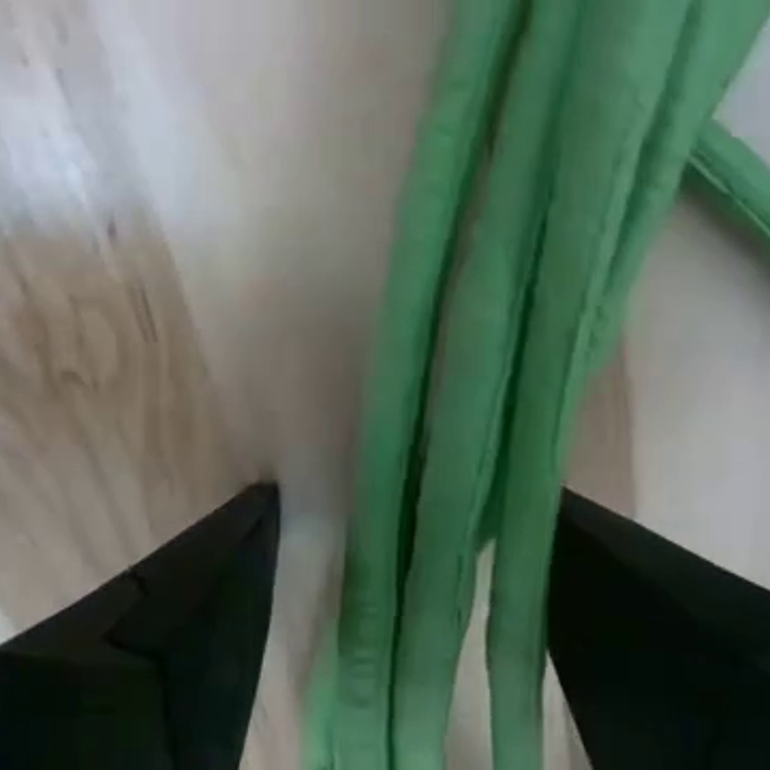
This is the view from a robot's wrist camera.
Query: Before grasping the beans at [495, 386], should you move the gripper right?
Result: Yes
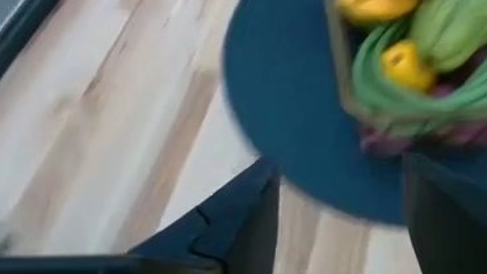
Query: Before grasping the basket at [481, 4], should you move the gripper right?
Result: Yes
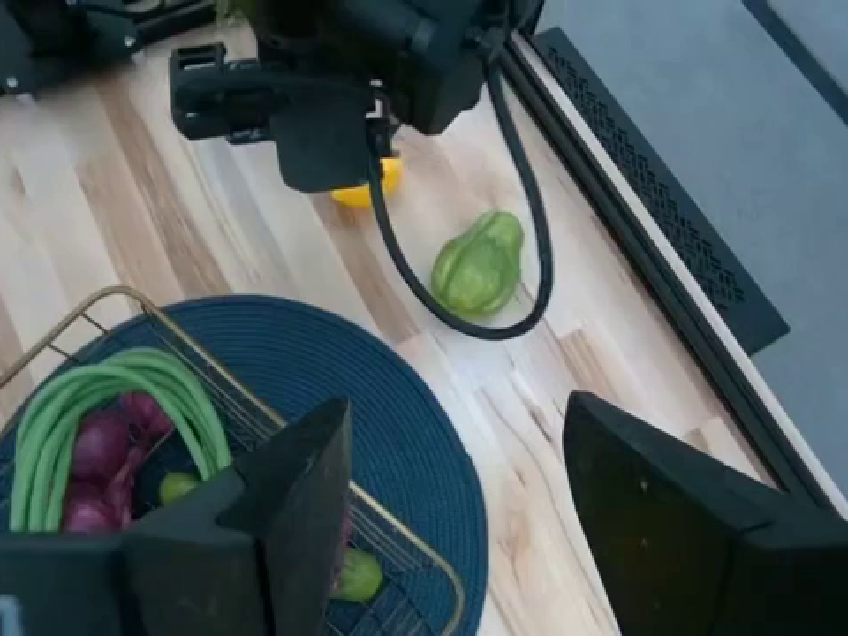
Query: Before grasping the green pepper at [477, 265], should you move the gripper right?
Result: Yes
